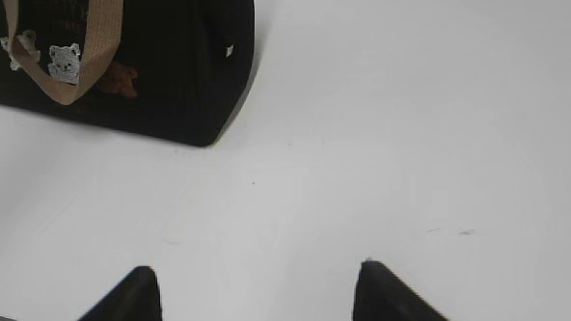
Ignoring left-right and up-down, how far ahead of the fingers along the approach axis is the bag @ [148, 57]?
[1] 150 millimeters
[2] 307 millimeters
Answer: 2
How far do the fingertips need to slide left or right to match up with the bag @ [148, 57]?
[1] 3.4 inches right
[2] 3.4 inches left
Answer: 2
